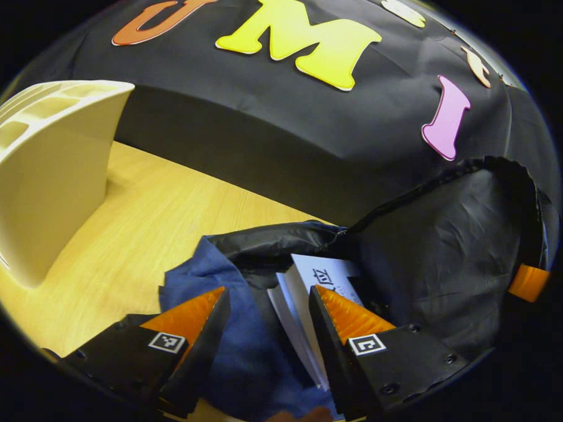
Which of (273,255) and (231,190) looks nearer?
(273,255)

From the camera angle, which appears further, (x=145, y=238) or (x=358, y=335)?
(x=145, y=238)

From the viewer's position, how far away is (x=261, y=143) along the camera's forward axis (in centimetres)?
40.6

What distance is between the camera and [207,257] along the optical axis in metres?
0.184

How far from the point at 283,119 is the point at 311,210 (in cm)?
27.2

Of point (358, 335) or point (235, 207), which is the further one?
point (235, 207)

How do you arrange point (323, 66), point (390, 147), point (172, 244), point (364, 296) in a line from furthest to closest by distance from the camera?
point (390, 147), point (323, 66), point (172, 244), point (364, 296)

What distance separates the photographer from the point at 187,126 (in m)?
0.367

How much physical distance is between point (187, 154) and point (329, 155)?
332mm

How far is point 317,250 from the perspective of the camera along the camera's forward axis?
245 millimetres

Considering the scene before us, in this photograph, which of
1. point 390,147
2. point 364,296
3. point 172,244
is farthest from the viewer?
point 390,147

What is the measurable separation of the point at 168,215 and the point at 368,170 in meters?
0.438

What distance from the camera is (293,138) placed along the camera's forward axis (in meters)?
0.402

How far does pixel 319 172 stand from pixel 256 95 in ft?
0.803

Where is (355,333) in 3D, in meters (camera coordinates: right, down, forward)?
(0.040, 0.073, 0.079)

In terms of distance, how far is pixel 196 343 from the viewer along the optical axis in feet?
0.223

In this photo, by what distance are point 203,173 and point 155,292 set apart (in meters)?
0.354

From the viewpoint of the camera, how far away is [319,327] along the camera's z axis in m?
0.103

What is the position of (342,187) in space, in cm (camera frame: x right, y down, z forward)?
(15.3, -6.7, 47.2)

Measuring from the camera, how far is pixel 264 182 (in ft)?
1.547

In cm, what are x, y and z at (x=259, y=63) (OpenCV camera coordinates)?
(-4.3, -36.7, 31.3)

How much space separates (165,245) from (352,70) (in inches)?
20.92

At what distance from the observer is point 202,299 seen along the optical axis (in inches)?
4.56
